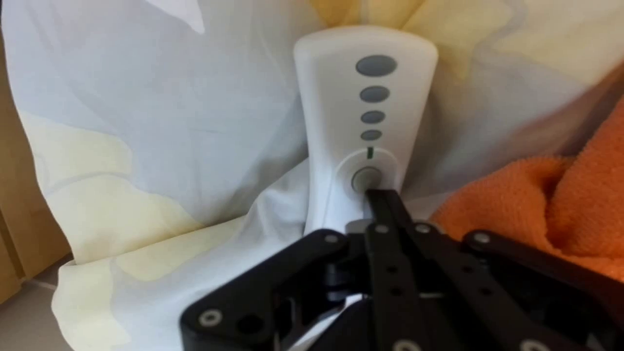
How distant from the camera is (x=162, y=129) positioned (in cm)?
21.1

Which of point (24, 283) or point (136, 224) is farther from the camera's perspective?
point (24, 283)

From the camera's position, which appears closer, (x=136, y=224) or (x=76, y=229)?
(x=136, y=224)

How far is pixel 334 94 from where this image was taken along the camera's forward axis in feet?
0.476

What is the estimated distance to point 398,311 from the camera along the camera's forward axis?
0.260 ft

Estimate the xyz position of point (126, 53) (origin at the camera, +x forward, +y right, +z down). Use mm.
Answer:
(190, -100, -65)

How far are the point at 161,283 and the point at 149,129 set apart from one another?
102 millimetres

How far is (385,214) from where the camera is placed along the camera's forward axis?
14.0 centimetres

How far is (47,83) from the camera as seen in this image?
210 millimetres

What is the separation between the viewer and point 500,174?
0.149 m

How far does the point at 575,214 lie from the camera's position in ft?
0.439

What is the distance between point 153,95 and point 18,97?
100 millimetres

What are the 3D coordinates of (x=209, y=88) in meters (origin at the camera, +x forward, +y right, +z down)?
(0.191, -0.056, -0.047)

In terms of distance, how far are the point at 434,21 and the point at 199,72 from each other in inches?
4.65

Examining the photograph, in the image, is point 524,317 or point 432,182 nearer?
point 524,317

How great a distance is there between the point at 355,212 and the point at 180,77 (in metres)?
0.118

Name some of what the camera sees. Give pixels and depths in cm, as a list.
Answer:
- white remote [336, 107]: 14.7 cm

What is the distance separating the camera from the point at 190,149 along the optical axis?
213mm
